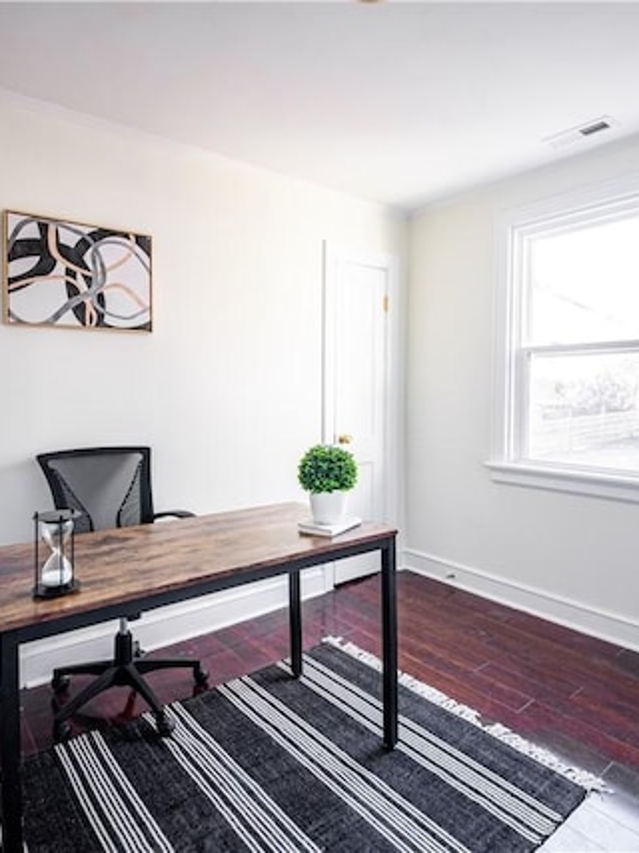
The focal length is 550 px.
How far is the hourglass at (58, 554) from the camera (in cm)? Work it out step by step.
Edge pixels: (54, 509), (54, 596)
True size ≈ 22.4 cm
Apparent size = 596 − 509 = 87 px
Distance from the camera = focal length × true size / apparent size = 550 × 22.4 / 87 = 141.6 cm
